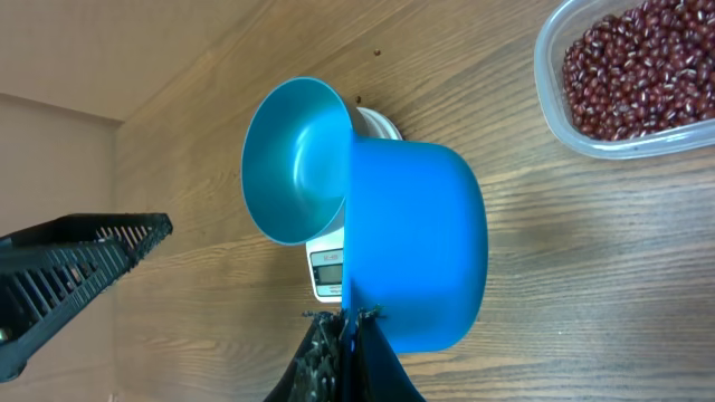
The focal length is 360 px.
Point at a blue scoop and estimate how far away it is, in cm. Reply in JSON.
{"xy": [416, 216], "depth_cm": 10.4}
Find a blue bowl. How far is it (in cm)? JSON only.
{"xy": [306, 124], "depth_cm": 42.1}
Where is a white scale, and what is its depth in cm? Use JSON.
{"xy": [324, 247], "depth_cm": 43.5}
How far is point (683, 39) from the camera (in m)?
0.225
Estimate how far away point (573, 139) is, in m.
0.236
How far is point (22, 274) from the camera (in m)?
0.179
